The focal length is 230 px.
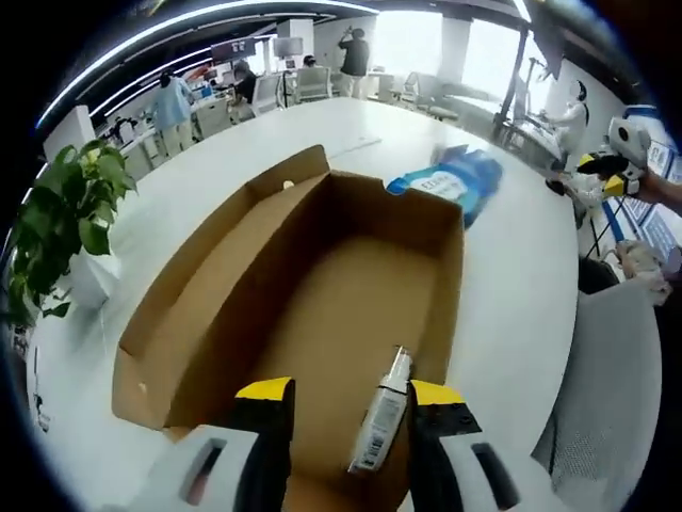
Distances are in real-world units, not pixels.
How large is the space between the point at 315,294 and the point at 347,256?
0.064 metres

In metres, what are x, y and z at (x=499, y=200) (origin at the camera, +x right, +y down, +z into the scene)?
(0.312, -0.166, 0.380)

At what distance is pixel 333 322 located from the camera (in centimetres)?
22.8

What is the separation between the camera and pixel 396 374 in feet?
0.580

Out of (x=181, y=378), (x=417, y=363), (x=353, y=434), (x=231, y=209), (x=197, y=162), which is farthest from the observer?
(x=197, y=162)

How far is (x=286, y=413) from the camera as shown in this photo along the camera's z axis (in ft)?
0.254

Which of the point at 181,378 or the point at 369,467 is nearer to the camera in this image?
the point at 181,378

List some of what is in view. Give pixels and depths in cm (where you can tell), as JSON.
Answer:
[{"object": "small spray bottle", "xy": [379, 421], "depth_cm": 15.0}, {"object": "potted plant", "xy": [53, 229]}, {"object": "open shoe box", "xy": [213, 309], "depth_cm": 14.0}]

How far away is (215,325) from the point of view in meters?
0.136

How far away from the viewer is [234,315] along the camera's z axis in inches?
6.14

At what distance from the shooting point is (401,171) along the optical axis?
1.338 ft

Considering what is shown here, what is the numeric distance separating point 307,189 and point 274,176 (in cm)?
9.4

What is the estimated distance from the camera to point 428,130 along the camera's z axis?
590mm

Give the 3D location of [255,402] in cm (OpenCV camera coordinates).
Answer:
(-4.0, 5.2, 7.8)

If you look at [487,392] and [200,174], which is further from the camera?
[200,174]

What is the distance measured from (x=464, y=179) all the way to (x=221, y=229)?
404 millimetres

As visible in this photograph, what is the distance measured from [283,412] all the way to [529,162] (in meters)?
2.029

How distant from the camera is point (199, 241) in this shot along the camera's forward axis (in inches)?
9.57
